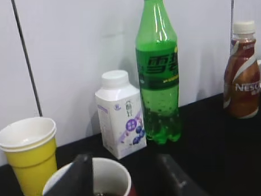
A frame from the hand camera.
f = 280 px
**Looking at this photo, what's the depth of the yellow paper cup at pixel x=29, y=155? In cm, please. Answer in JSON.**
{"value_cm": 31.6}

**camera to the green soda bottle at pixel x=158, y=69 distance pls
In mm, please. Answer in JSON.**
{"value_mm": 387}

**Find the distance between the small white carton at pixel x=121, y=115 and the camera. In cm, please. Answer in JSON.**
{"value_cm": 38.9}

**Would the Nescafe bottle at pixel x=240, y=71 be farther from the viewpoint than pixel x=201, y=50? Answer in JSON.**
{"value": false}

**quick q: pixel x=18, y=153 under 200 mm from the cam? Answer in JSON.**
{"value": false}

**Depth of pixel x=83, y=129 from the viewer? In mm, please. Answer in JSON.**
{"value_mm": 460}

